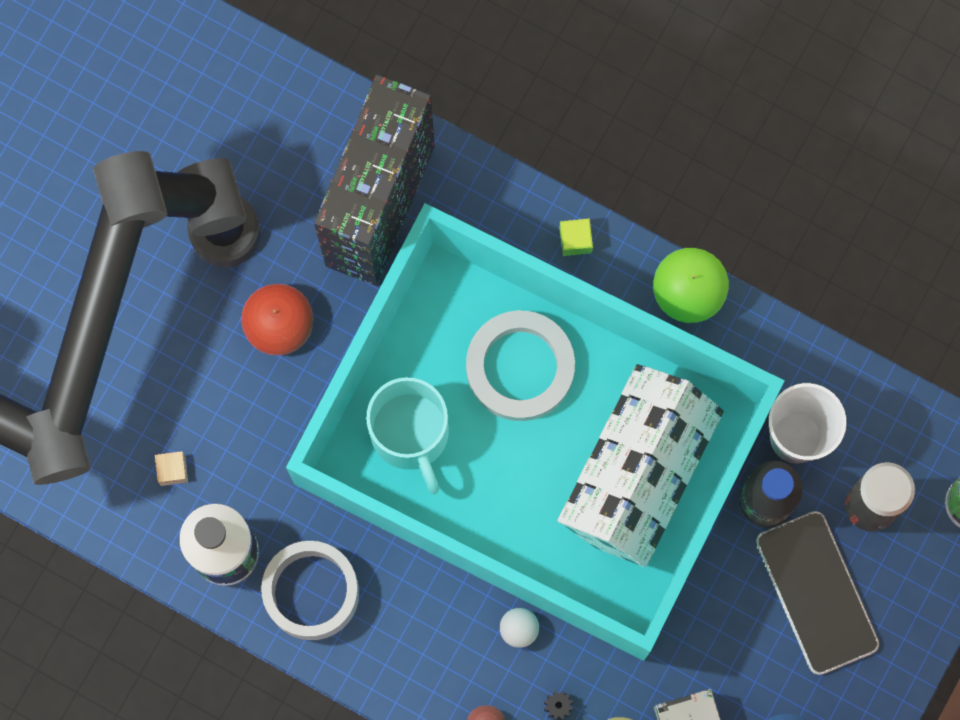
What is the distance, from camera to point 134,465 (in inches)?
115.17

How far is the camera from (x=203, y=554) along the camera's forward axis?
2768 millimetres

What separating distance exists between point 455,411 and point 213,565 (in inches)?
12.48

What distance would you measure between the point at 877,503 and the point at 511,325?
422mm

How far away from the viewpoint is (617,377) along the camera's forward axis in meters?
2.937

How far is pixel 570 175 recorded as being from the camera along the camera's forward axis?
3.725 metres

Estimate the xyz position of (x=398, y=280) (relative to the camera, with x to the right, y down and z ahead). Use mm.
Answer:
(-82, -80, 2849)

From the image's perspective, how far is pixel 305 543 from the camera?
9.390ft

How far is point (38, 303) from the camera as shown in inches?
116.40

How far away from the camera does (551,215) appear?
2.971m

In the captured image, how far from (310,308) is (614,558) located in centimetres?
40.2

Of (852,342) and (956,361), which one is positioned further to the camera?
(956,361)

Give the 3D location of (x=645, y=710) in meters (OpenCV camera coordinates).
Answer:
(0.167, 0.355, 2.878)

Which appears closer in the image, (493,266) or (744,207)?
(493,266)

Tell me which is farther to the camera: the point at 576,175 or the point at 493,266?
the point at 576,175

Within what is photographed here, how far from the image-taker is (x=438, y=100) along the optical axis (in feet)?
12.283

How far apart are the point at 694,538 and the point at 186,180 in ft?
1.988
